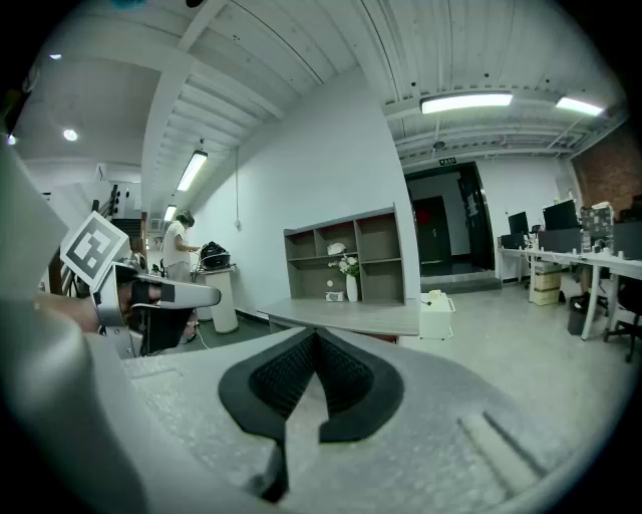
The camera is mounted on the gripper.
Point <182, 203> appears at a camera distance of 3.07 metres.
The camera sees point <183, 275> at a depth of 1.57 metres.
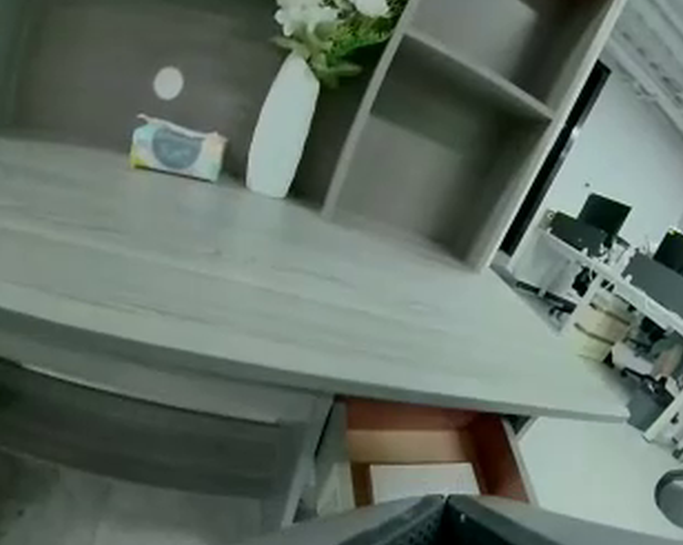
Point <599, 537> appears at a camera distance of 0.04 metres.
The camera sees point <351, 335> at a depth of 0.23 metres.
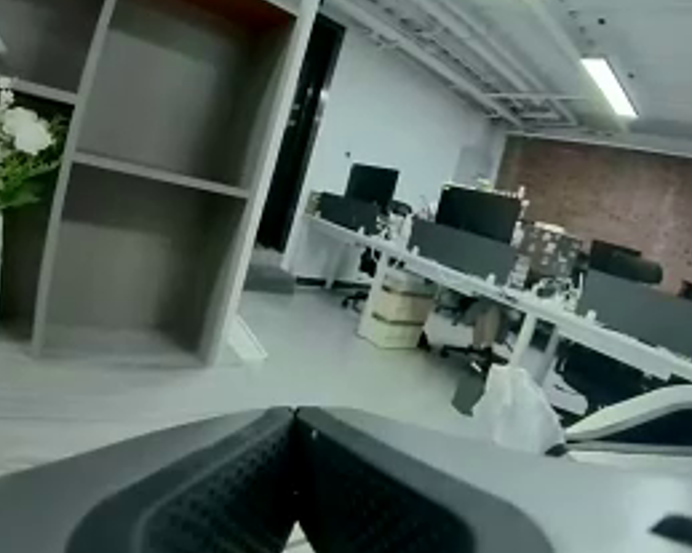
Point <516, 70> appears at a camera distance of 3.86 metres.
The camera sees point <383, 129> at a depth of 4.19 metres.
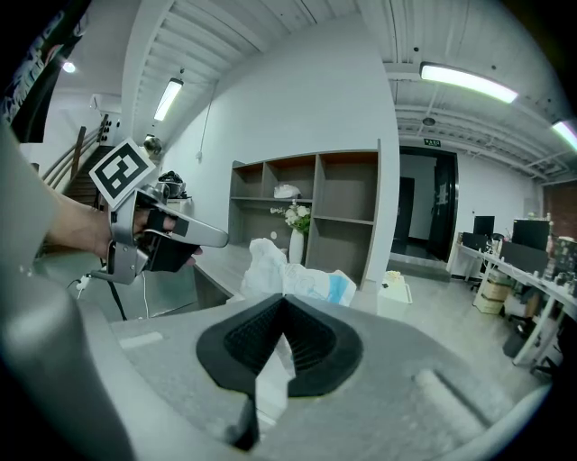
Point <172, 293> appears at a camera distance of 0.74 metres.
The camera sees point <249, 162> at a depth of 0.93 metres.
